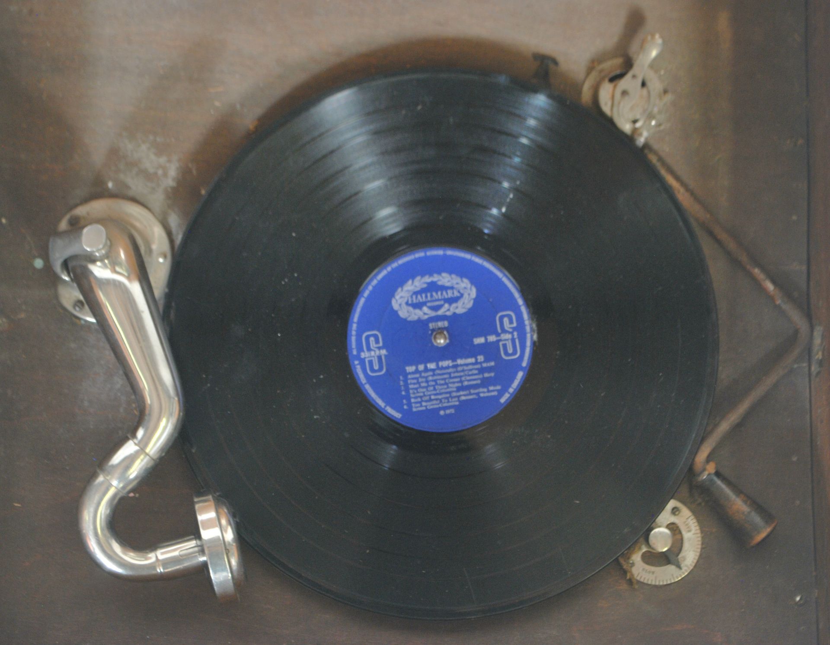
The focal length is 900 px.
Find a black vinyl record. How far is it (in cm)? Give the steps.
Location: (551, 419)
Edges: (269, 129), (613, 556)
Apparent span = √((613 - 269)² + (556 - 129)²) = 548 px
Real span ≈ 29.8 cm
Distance from the camera = focal length × real span / apparent span = 900 × 29.8 / 548 = 48.9 cm
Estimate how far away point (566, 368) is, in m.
0.491
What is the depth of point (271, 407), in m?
0.483
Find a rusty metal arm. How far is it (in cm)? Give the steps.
Location: (703, 467)
Edges: (646, 145), (753, 543)
Apparent span = √((753 - 646)² + (543 - 145)²) = 412 px
Real span ≈ 24.0 cm
Distance from the camera = focal length × real span / apparent span = 900 × 24.0 / 412 = 52.4 cm
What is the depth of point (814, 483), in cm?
53.8
